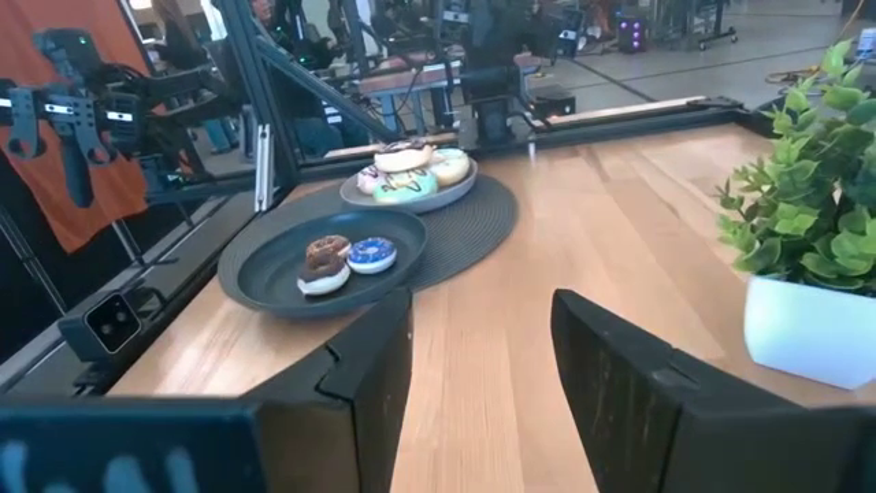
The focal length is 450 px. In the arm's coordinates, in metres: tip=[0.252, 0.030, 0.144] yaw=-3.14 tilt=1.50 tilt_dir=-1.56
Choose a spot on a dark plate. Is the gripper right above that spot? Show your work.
Dark plate: at (263, 259)
Spot straight below the gripper: below the image
Offset right in the image ≈ -0.216 m
Offset up in the image ≈ 0.328 m
Image right, in the arm's axes = (cos(yaw), sin(yaw)) = (cos(-3.14), sin(-3.14)) = (-1.000, -0.002)
Image up, in the arm's axes = (-sin(yaw), cos(yaw)) = (0.002, -1.000)
Move = offset right × image right + offset up × image up = -0.216 × (-1.000, -0.002) + 0.328 × (0.002, -1.000) = (0.217, -0.328) m
Target = tip + move = (0.252, 0.030) + (0.217, -0.328) = (0.469, -0.298) m
Distance to move = √(0.217² + (-0.328)²) = 0.393 m
Lined up (within 0.02 m)? 0.393 ≥ 0.02, so no
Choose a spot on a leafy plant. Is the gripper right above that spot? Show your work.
Leafy plant: at (798, 197)
Spot straight below the gripper: below the image
Offset right in the image ≈ 0.165 m
Offset up in the image ≈ 0.118 m
Image right, in the arm's axes = (cos(yaw), sin(yaw)) = (cos(-3.14), sin(-3.14)) = (-1.000, -0.002)
Image up, in the arm's axes = (-sin(yaw), cos(yaw)) = (0.002, -1.000)
Move = offset right × image right + offset up × image up = 0.165 × (-1.000, -0.002) + 0.118 × (0.002, -1.000) = (-0.165, -0.118) m
Target = tip + move = (0.252, 0.030) + (-0.165, -0.118) = (0.087, -0.088) m
Distance to move = √((-0.165)² + (-0.118)²) = 0.203 m
Lined up (within 0.02 m)? 0.203 ≥ 0.02, so no
